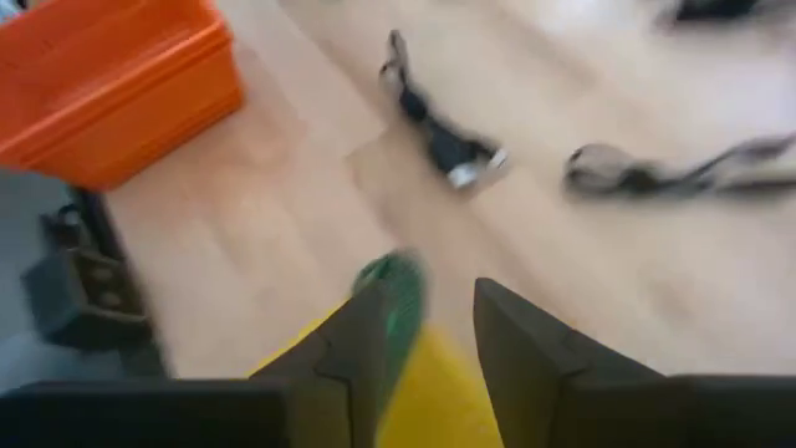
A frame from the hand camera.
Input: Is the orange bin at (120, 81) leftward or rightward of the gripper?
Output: Left
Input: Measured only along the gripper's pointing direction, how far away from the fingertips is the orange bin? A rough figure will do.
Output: 6 inches
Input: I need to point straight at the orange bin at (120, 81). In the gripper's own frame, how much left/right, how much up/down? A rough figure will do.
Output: Left 7 inches / up 2 inches
